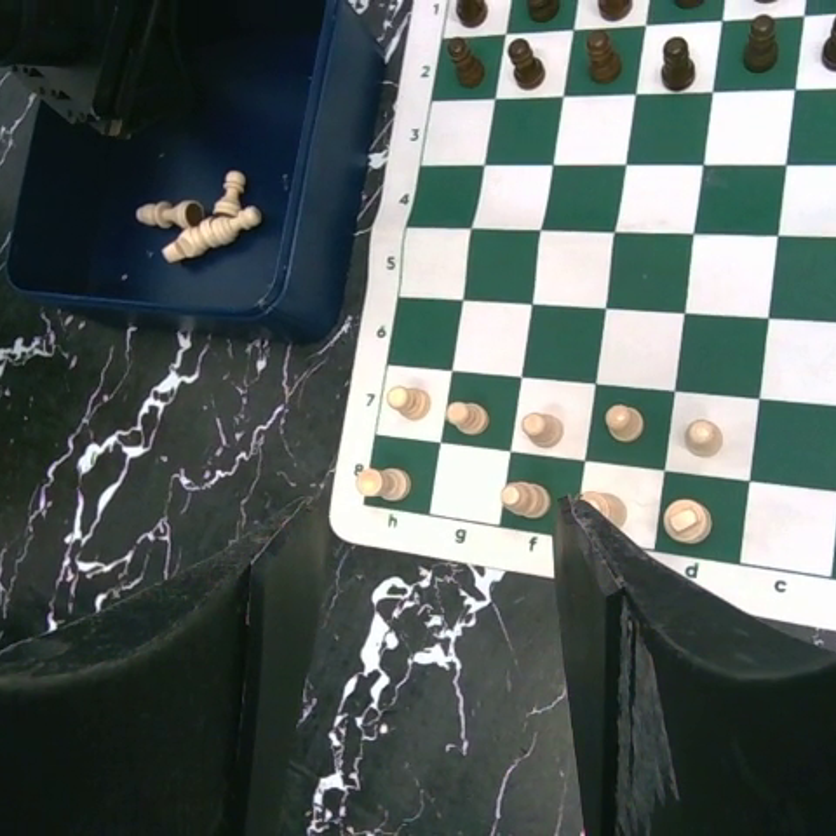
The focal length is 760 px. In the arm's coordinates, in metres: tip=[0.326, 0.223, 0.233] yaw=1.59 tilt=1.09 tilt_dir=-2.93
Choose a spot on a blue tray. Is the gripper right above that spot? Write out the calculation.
Blue tray: at (291, 68)
Going straight down, the gripper lands at: (615, 542)
Gap right in the picture ≈ -0.175 m
Gap up in the picture ≈ 0.279 m
Picture right, in the arm's axes = (cos(yaw), sin(yaw)) = (cos(1.59), sin(1.59)) = (-0.019, 1.000)
Picture up, in the arm's axes = (-sin(yaw), cos(yaw)) = (-1.000, -0.019)
Move = gap right × picture right + gap up × picture up = -0.175 × (-0.019, 1.000) + 0.279 × (-1.000, -0.019) = (-0.276, -0.180) m
Goal = tip + move = (0.326, 0.223) + (-0.276, -0.180) = (0.050, 0.043) m
Distance to move = √((-0.276)² + (-0.180)²) = 0.330 m
Lined up (within 0.02 m)? 0.330 ≥ 0.02, so no
